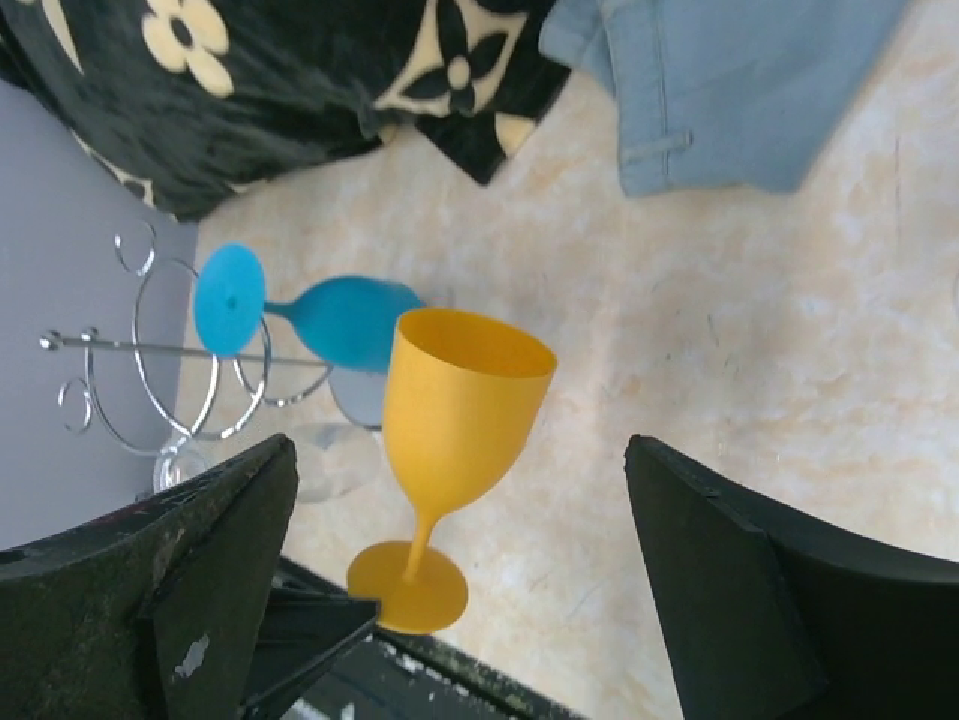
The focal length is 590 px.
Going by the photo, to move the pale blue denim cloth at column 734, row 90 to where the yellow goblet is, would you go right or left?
left
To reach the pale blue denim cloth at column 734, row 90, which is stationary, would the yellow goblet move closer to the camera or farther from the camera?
farther
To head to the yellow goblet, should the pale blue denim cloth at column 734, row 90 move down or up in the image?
down
